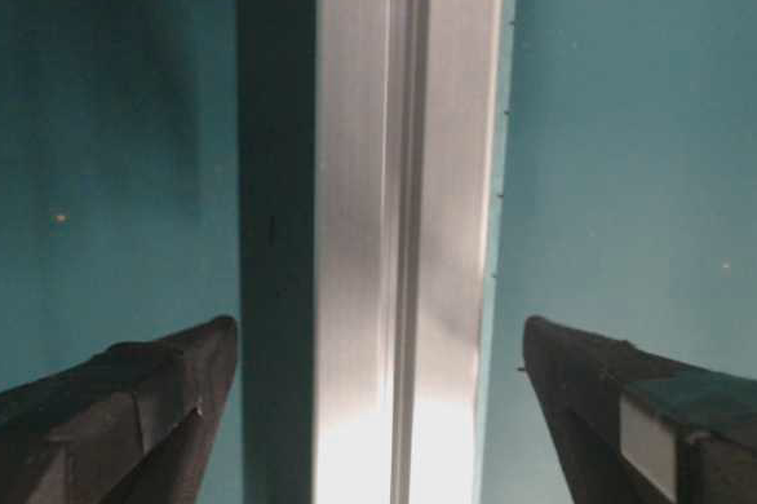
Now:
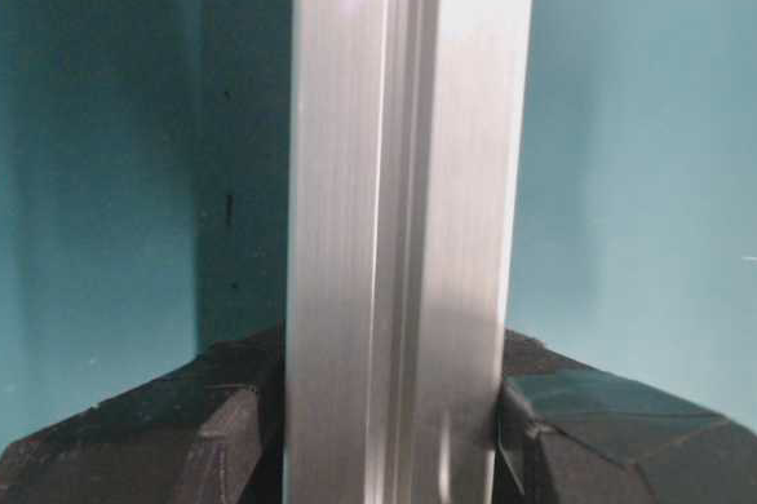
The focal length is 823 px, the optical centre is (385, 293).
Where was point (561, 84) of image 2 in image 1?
[564, 117]
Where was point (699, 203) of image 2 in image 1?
[687, 219]
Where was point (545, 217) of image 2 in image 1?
[551, 232]
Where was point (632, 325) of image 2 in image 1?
[628, 325]
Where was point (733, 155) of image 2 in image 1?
[717, 177]
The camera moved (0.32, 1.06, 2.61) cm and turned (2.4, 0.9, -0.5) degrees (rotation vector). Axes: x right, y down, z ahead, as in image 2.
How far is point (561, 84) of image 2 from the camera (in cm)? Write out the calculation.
In image 1: (564, 117)
Lens distortion: small
Corrected for the turn = (564, 117) rotated by (-2.4, -0.9, 0.5) degrees = (550, 155)
Parallax in y = 155 - 84 = 71 px
Pixels from centre = 155 - 293 = -138 px
Depth = (focal length * move down - pixels from centre * move ahead) / parallax = (823 * 1.06 - (-138) * 2.61) / 71 = (872.38 - (-360.18)) / 71 = 1232.56 / 71 = 17.4 cm
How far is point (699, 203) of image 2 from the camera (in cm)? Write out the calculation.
In image 1: (687, 219)
Lens distortion: small
Corrected for the turn = (687, 219) rotated by (-2.4, -0.9, 0.5) degrees = (672, 257)
Parallax in y = 257 - 203 = 54 px
Pixels from centre = 257 - 293 = -36 px
Depth = (focal length * move down - pixels from centre * move ahead) / parallax = (823 * 1.06 - (-36) * 2.61) / 54 = (872.38 - (-93.96)) / 54 = 966.34 / 54 = 17.9 cm
